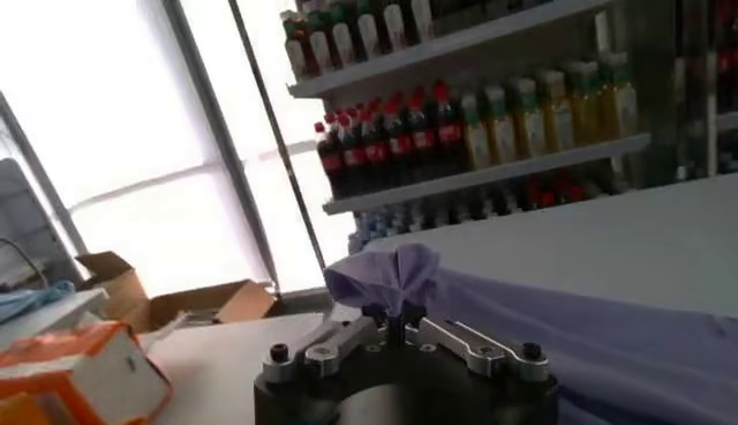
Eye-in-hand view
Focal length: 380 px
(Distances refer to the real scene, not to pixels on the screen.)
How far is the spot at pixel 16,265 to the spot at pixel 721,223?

9.3 feet

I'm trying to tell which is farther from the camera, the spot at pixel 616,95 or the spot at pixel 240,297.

The spot at pixel 240,297

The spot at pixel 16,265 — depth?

6.7 feet

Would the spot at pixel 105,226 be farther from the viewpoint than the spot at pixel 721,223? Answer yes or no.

Yes

